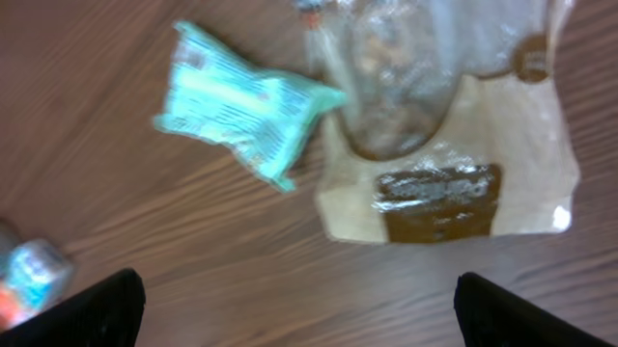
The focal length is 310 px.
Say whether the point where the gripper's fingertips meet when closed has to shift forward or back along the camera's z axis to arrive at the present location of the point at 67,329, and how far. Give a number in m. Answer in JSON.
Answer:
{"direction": "back", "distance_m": 0.029}

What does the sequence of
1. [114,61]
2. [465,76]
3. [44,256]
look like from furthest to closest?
[44,256] > [114,61] > [465,76]

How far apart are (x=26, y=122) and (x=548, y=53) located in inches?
16.62

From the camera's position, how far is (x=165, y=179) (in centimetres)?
27.7

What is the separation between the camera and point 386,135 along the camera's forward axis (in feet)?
0.629

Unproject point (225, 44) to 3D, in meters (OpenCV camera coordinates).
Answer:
(-0.057, -0.090, 0.221)

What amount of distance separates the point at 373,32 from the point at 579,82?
116 mm

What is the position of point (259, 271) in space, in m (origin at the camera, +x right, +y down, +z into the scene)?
(-0.042, 0.089, 0.279)

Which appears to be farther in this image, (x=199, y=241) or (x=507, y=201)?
(x=199, y=241)

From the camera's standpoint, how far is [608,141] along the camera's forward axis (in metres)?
0.174

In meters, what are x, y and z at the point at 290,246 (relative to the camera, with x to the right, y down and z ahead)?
(-0.013, 0.062, 0.260)

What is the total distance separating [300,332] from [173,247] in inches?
5.69

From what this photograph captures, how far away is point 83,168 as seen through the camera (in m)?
0.302

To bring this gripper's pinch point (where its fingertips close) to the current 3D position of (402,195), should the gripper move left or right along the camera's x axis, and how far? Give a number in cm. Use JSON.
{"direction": "right", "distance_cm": 6.0}

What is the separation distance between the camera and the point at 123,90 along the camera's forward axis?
10.21 inches

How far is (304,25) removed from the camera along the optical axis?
202 mm

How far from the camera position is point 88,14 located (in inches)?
9.70

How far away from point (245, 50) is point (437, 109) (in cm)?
13.4

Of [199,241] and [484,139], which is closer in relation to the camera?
[484,139]

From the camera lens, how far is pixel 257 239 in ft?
0.880

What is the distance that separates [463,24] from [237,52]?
0.143 meters

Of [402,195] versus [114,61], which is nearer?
[402,195]

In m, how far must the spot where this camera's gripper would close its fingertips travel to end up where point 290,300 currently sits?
0.201

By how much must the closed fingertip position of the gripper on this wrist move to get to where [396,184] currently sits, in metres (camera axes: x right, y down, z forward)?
(0.056, -0.027, 0.099)

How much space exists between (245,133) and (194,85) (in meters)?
0.049

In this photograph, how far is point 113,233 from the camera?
0.319 m

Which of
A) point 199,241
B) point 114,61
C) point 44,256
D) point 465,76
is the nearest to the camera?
point 465,76
